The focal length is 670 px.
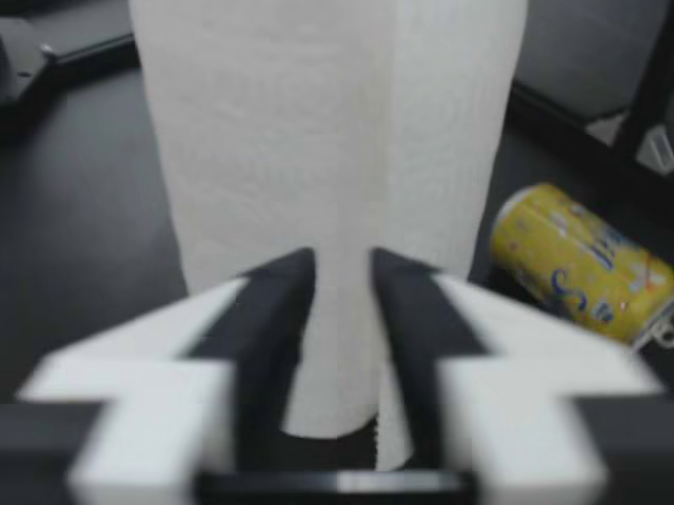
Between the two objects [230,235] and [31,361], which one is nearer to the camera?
[230,235]

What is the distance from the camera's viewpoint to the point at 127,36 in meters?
0.713

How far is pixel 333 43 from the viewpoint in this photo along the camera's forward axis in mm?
221

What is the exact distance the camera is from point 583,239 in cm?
44.1

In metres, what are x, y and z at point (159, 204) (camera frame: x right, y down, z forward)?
(-0.139, -0.046, 0.537)

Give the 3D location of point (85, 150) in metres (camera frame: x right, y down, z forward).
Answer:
(-0.217, -0.098, 0.587)

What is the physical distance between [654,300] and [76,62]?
57.7cm

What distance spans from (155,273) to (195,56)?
0.262 meters

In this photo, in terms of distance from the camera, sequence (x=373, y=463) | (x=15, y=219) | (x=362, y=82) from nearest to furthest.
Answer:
1. (x=362, y=82)
2. (x=373, y=463)
3. (x=15, y=219)

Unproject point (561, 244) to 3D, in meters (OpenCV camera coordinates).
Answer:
(0.151, -0.012, 0.444)

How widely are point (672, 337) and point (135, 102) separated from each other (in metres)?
0.504

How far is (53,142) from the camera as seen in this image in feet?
1.953

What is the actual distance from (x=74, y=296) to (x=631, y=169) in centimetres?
45.9

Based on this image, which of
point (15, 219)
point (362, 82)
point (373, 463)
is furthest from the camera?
point (15, 219)

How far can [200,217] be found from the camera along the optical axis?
0.991 ft

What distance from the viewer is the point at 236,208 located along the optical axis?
284 mm

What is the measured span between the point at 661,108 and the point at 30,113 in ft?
1.853

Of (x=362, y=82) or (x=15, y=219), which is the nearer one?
(x=362, y=82)

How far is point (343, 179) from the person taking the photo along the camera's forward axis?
264 mm

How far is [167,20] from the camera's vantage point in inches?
9.58

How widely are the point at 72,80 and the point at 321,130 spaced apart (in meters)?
0.516

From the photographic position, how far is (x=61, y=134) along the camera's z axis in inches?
23.81

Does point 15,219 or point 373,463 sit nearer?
point 373,463
